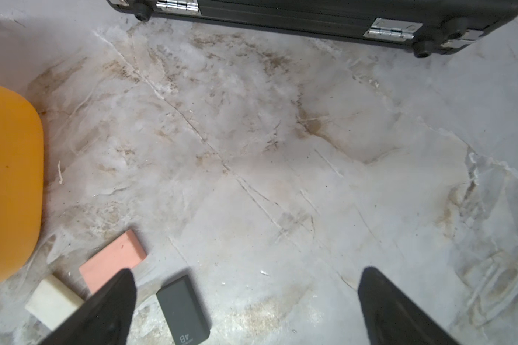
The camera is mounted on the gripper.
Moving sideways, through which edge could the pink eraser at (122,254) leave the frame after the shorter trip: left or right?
Left.
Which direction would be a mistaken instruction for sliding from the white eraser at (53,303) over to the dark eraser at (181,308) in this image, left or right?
Left.
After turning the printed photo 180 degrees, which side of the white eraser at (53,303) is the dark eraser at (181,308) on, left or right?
Left.
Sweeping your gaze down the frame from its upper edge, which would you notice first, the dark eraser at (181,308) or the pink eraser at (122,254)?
The pink eraser.
